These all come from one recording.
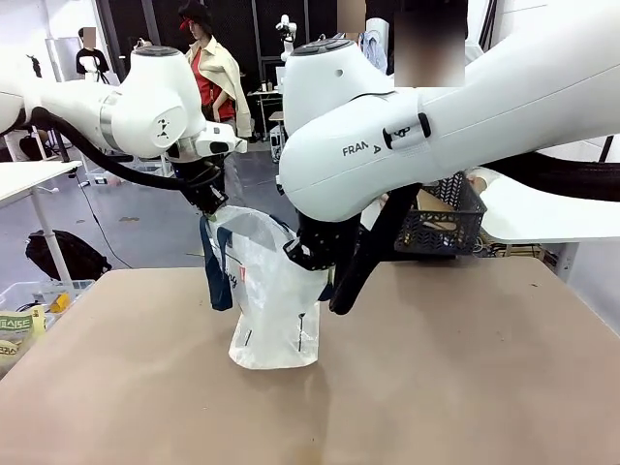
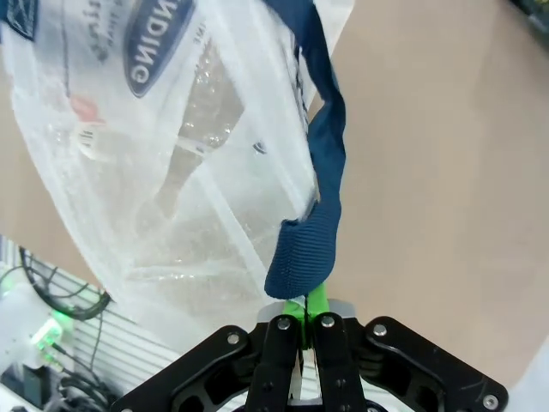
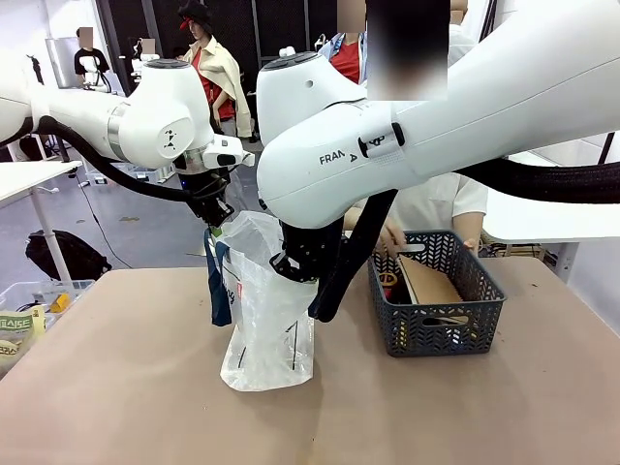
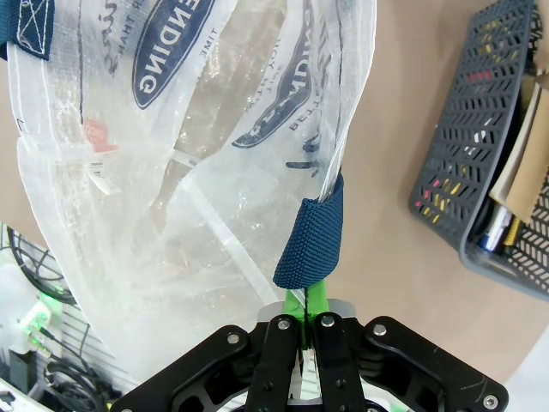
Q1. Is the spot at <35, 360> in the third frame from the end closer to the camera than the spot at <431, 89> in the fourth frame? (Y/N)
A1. N

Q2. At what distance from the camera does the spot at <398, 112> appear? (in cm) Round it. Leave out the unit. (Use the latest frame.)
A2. 32

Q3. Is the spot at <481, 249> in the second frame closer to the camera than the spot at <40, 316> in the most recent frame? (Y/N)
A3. Y

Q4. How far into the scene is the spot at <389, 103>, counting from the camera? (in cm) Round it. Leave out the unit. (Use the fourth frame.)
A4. 32

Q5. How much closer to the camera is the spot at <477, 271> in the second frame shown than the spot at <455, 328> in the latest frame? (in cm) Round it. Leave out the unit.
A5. 5

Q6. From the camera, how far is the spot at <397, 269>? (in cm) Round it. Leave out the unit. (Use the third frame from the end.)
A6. 31

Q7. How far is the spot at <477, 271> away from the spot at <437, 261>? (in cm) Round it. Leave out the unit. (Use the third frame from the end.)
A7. 6

